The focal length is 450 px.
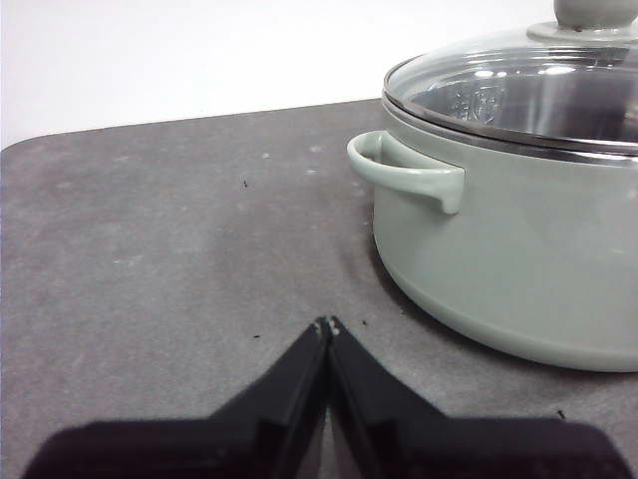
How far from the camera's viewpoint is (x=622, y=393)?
24.5 centimetres

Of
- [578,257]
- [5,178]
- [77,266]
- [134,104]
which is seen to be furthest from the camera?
[134,104]

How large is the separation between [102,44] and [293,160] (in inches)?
14.19

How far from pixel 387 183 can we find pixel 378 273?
0.455 ft

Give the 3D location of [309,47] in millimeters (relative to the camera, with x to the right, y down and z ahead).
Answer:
(-27, -311, 732)

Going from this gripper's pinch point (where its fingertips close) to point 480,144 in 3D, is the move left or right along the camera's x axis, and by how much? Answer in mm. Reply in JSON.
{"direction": "right", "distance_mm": 71}

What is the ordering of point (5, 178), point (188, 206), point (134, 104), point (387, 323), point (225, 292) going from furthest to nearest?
1. point (134, 104)
2. point (5, 178)
3. point (188, 206)
4. point (225, 292)
5. point (387, 323)

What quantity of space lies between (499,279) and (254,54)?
0.62 metres

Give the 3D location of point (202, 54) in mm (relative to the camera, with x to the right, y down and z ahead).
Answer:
(-191, -287, 703)

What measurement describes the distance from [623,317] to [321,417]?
16.9 cm

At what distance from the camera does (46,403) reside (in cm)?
26.4

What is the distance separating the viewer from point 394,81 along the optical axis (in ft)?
0.97

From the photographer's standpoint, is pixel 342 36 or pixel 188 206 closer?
pixel 188 206

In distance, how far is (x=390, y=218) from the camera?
283 millimetres

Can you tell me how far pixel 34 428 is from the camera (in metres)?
0.25

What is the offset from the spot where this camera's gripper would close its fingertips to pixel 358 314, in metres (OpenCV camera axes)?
(0.022, 0.025, 0.181)

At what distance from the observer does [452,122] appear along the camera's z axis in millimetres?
219

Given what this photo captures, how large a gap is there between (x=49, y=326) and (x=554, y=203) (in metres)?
0.33

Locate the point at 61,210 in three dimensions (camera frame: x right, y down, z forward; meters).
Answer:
(-0.279, -0.032, 0.479)

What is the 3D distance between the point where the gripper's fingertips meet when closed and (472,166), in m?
0.12

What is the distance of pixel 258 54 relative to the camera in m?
0.72

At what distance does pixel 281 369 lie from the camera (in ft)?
0.32

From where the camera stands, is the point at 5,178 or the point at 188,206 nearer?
the point at 188,206

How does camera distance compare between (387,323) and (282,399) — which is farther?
(387,323)

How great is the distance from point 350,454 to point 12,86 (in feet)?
2.59

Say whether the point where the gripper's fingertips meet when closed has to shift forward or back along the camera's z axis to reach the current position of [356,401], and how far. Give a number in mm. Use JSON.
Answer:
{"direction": "back", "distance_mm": 49}

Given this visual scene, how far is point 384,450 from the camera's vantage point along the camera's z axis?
0.06m
